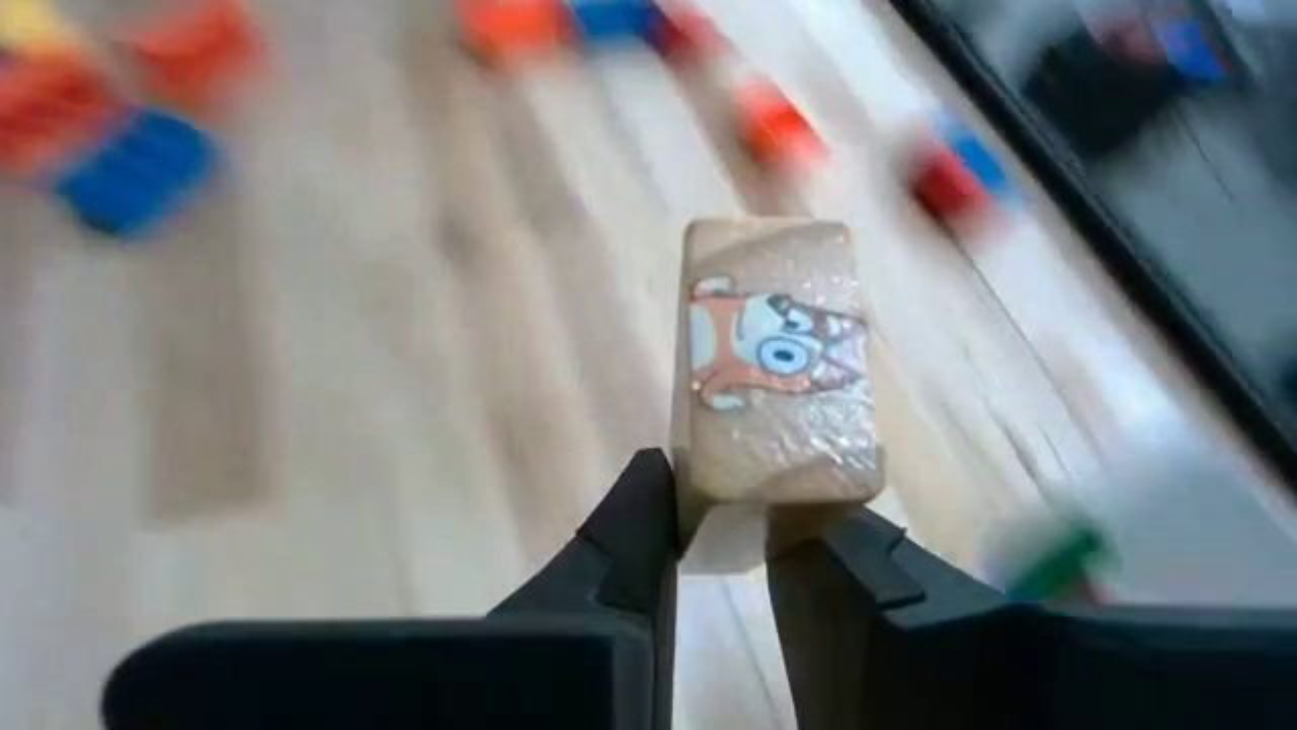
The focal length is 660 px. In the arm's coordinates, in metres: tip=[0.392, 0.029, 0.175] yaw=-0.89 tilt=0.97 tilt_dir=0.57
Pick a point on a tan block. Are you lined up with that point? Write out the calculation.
Tan block: at (781, 361)
Where the gripper would land if it went straight down: (722, 481)
Offset right in the picture ≈ -0.002 m
Offset up in the picture ≈ -0.005 m (measured parallel to the ground, though from here the point appears above the landing spot)
Picture right, in the arm's axes = (cos(yaw), sin(yaw)) = (cos(-0.89), sin(-0.89)) = (0.629, -0.777)
Picture up, in the arm's axes = (-sin(yaw), cos(yaw)) = (0.777, 0.629)
Move = offset right × picture right + offset up × picture up = -0.002 × (0.629, -0.777) + (-0.005) × (0.777, 0.629) = (-0.005, -0.002) m
New position = tip + move = (0.392, 0.029) + (-0.005, -0.002) = (0.387, 0.027) m
Distance to move = √((-0.005)² + (-0.002)²) = 0.005 m
Lined up (within 0.02 m)? 0.005 < 0.02, so yes
